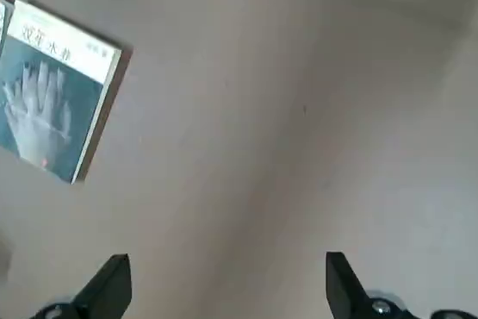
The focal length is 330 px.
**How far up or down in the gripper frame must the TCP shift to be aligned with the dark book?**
Looks like 8.2 cm up.

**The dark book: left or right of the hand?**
Hmm, left.

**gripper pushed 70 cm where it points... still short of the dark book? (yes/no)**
no

